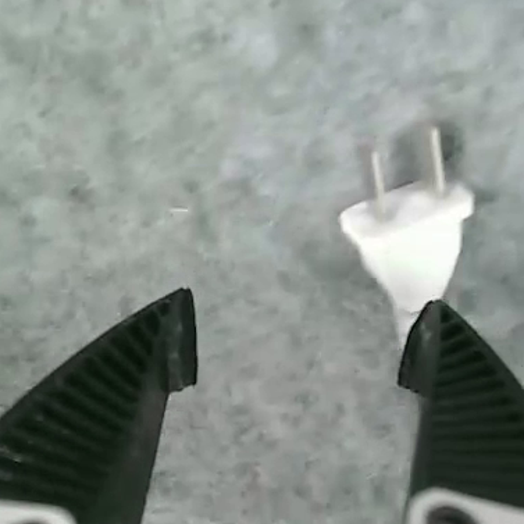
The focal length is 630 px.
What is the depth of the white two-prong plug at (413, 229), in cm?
13.4
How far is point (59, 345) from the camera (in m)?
0.18
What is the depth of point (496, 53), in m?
0.12
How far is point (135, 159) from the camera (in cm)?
14.4
